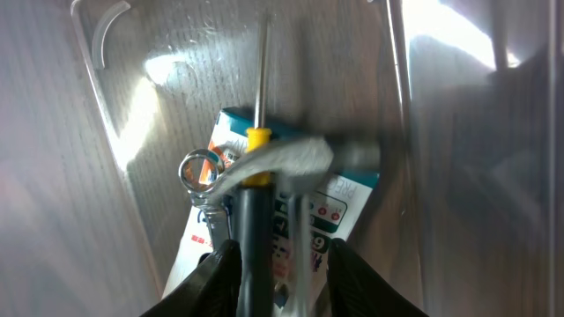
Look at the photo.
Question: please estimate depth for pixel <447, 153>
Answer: 14.2 centimetres.

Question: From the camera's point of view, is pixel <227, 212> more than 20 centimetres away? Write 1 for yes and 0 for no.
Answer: 0

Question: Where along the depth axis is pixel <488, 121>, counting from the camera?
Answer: 13.6 centimetres.

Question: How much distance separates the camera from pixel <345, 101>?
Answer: 14.3 centimetres.

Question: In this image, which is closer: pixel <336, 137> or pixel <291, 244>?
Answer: Pixel <291, 244>.

